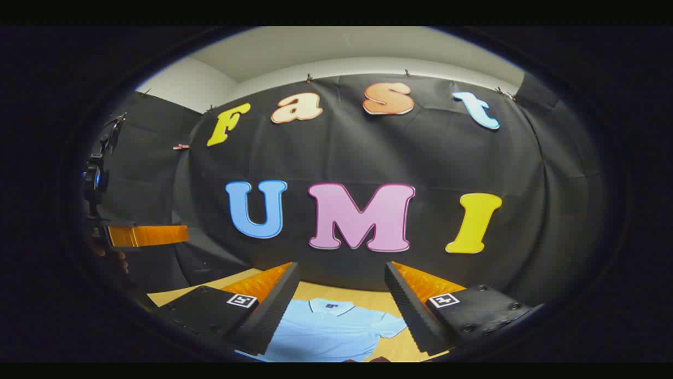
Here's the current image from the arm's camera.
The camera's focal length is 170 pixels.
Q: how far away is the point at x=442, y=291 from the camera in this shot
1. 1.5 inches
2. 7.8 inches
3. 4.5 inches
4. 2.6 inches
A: 4.
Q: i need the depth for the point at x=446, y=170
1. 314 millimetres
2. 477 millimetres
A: 2.
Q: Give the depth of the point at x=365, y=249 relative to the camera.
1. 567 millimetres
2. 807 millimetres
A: 1.
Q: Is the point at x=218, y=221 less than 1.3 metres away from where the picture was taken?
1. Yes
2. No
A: 1.
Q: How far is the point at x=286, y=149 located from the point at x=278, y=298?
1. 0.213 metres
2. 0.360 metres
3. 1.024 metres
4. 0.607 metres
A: 4.
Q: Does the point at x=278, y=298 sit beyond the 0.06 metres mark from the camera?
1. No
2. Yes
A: 2.
